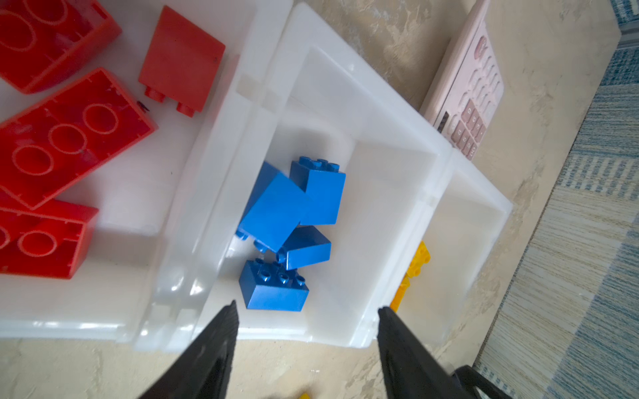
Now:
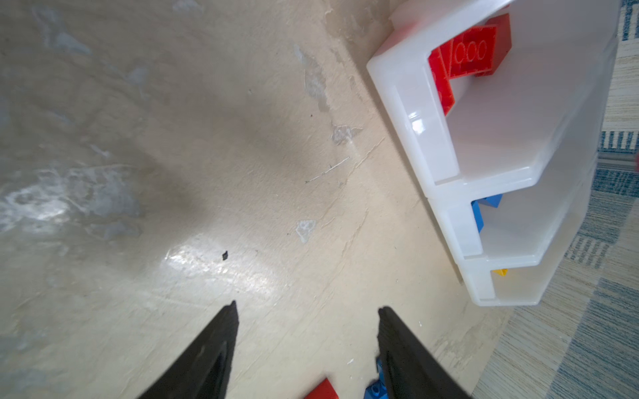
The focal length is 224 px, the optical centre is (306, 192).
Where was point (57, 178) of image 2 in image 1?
out of view
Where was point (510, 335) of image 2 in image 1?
[518, 295]
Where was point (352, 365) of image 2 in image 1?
out of view
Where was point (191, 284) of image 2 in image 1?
out of view
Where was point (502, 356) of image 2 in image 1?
[510, 319]
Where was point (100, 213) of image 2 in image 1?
out of view
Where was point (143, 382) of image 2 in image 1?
out of view
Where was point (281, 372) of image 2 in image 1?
out of view
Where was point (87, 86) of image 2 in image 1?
out of view
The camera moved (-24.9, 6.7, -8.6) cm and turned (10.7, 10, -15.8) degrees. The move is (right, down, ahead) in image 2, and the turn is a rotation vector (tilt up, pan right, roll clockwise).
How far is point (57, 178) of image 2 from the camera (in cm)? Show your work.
In image 1: out of view, so can't triangulate
Depth by eye ≈ 9.3 cm
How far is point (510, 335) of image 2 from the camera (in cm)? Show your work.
In image 1: (518, 295)
Lens distortion: small, but non-square pixels can throw off triangulation
Depth by eye ≈ 60.8 cm
